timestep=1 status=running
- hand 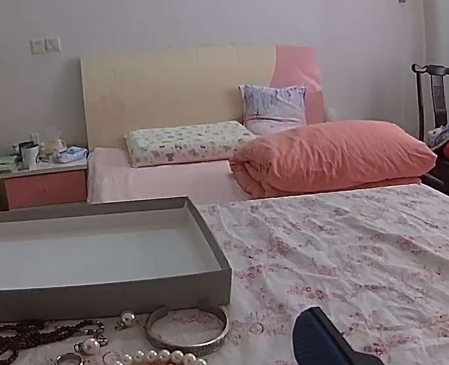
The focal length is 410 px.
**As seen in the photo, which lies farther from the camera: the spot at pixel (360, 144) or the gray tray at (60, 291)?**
spot at pixel (360, 144)

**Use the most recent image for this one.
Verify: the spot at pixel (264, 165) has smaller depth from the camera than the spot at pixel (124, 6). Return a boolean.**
true

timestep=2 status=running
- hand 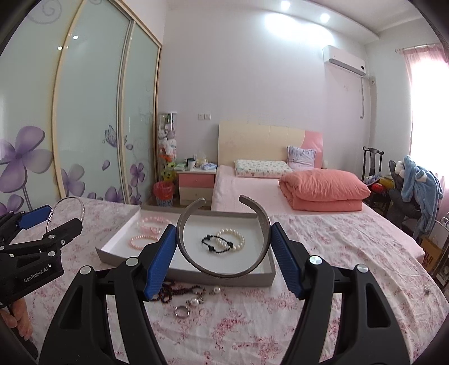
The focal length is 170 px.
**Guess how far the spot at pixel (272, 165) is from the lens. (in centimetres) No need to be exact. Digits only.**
202

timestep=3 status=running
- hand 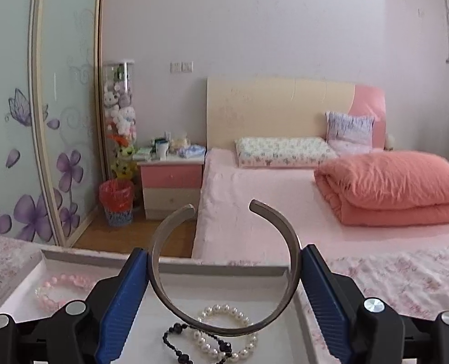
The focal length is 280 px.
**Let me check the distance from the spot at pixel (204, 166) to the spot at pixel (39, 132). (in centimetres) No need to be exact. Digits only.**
108

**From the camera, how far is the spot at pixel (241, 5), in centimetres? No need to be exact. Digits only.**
187

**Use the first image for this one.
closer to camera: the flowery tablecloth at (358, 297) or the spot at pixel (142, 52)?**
flowery tablecloth at (358, 297)

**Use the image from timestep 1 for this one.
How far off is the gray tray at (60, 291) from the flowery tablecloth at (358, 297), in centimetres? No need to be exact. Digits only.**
26

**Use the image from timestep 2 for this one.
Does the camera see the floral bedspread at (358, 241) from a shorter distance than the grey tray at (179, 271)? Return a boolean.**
false

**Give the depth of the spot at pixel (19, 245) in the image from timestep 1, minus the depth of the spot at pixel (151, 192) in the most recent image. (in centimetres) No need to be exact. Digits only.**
-152

